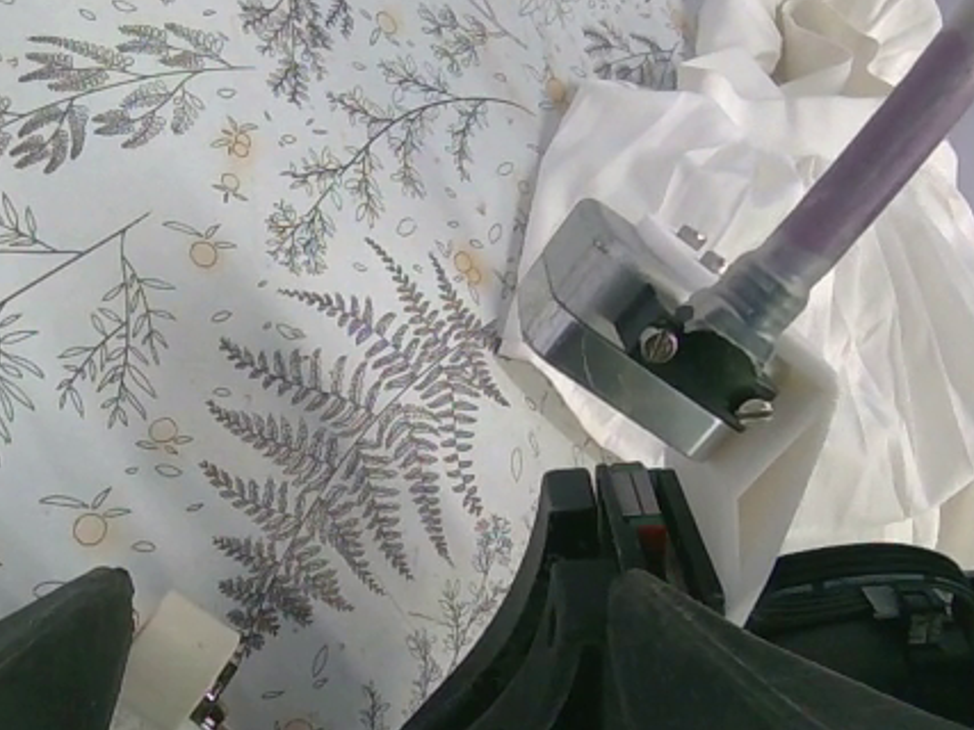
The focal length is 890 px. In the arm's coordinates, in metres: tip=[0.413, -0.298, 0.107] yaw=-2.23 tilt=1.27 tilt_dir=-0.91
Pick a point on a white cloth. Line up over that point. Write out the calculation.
White cloth: at (959, 372)
Going straight down, the gripper lands at: (134, 642)
Error right in the picture ≈ 0.332 m
Error up in the picture ≈ 0.133 m
Picture right, in the arm's axes = (cos(yaw), sin(yaw)) = (cos(-2.23), sin(-2.23)) = (-0.612, -0.790)
Picture up, in the arm's axes = (-sin(yaw), cos(yaw)) = (0.790, -0.612)
Move = error right · picture right + error up · picture up = 0.332 · (-0.612, -0.790) + 0.133 · (0.790, -0.612) = (-0.098, -0.344) m
Target = tip + move = (0.413, -0.298) + (-0.098, -0.344) = (0.315, -0.642) m
Length of the move = √((-0.098)² + (-0.344)²) = 0.358 m
Already lined up (within 0.02 m)? 0.358 ≥ 0.02, so no
